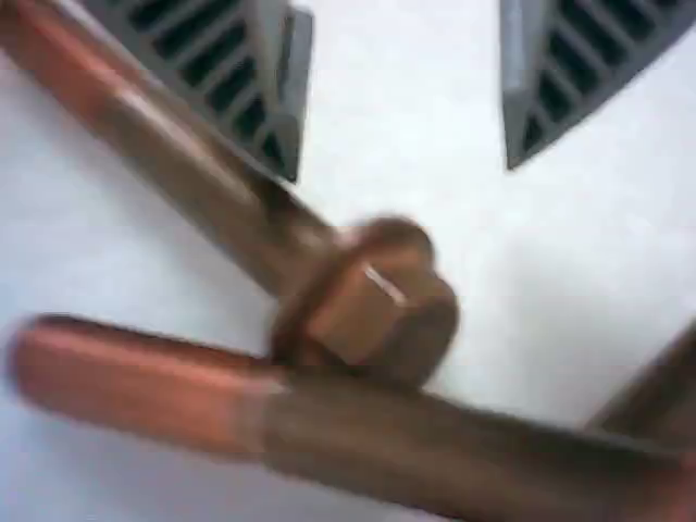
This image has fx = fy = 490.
How far does the camera sit from the spot at pixel (x=442, y=258), in inches?
5.5 inches

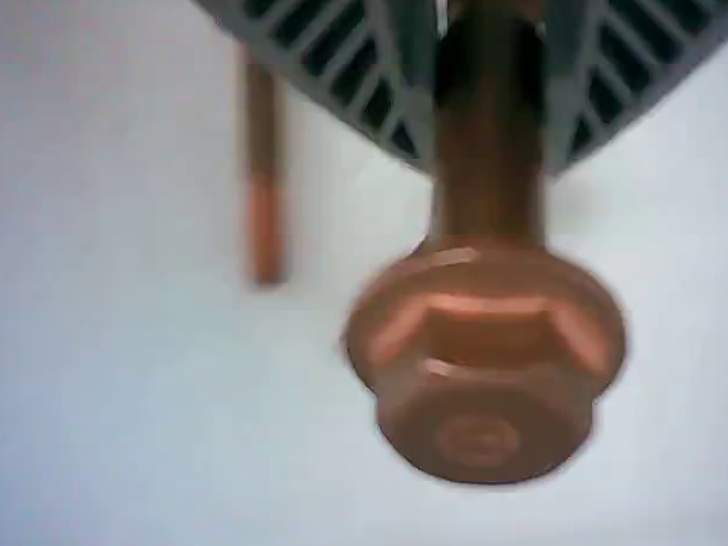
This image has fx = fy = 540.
How far does the camera sit from the bolt at (x=485, y=357), in inches?
2.5 inches

